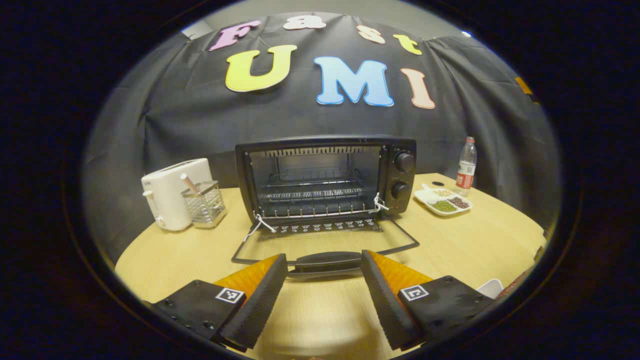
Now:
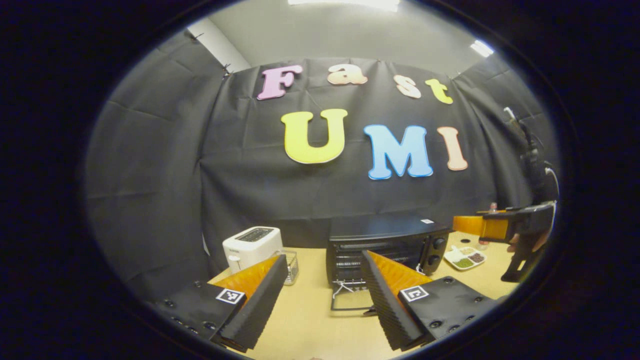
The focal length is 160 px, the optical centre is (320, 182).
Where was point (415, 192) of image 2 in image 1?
[372, 121]
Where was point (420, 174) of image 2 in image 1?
[379, 103]
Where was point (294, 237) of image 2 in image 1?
[229, 173]
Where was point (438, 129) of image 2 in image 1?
[401, 69]
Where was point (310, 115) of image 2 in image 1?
[257, 52]
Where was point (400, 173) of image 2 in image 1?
[354, 99]
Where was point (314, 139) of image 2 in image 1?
[257, 70]
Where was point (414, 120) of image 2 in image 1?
[374, 58]
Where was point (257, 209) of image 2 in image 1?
[193, 146]
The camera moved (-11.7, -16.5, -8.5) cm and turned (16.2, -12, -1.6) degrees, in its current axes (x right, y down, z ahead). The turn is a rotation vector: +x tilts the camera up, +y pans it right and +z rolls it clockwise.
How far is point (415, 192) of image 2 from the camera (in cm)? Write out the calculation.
Match in image 1: (372, 121)
Lens distortion: too large to triangulate
Depth: about 72.5 cm
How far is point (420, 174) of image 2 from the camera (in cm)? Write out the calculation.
Match in image 1: (379, 103)
Lens distortion: too large to triangulate
Depth: about 73.2 cm
